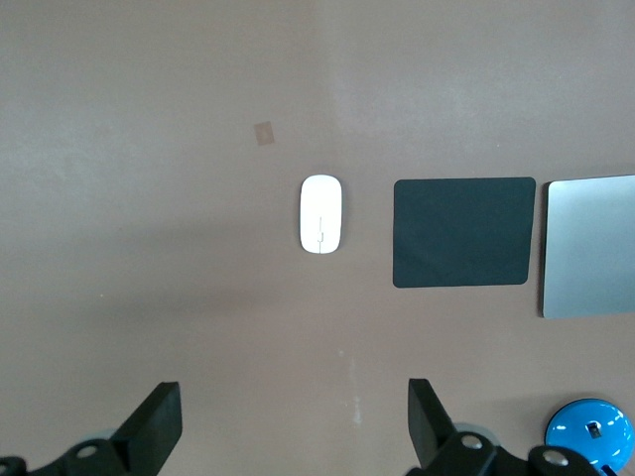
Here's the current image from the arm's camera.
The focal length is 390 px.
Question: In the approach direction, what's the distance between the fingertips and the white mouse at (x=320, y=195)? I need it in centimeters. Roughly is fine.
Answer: 38 centimeters

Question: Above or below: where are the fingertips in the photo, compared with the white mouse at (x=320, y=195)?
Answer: below

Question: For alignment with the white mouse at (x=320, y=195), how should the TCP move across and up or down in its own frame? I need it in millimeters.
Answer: 10 millimeters right and 94 millimeters up

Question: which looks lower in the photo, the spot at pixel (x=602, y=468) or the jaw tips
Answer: the spot at pixel (x=602, y=468)

